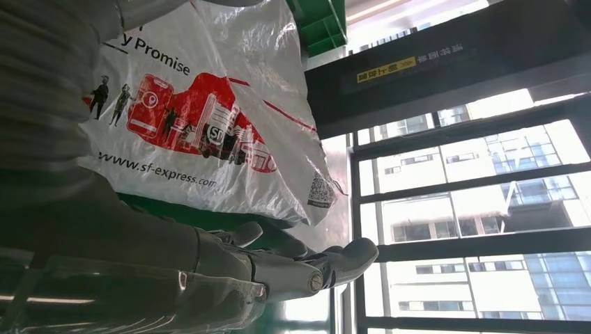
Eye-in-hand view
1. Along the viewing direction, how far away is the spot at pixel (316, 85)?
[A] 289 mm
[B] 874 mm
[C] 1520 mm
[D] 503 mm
[D]
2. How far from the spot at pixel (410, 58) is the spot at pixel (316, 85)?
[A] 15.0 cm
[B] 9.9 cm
[A]
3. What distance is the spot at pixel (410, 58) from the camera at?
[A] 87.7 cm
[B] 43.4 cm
[B]
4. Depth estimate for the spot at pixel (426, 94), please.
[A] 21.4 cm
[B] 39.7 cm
[B]
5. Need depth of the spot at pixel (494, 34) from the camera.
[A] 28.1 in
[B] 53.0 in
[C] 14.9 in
[C]
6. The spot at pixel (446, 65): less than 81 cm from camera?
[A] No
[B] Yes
[B]
